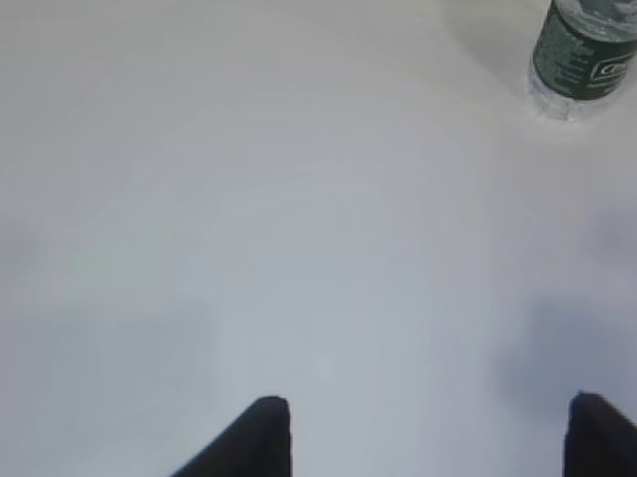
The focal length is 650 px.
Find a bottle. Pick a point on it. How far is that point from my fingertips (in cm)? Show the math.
Where the fingertips would meet: pixel (427, 442), depth ≈ 12.0 cm
Bottle: pixel (602, 19), depth ≈ 34.0 cm
Forward = object depth - fingertip depth = 34.0 - 12.0 = 22.0 cm
Right of the fingertips ≈ 9.5 cm
Down from the fingertips ≈ -16.3 cm
Straight-line distance = √(forward² + right² + down²) = √(22.0² + 9.5² + (-16.3)²) = 29.0 cm
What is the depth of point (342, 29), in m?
0.448
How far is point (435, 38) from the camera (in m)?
0.448
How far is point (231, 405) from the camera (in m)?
0.365
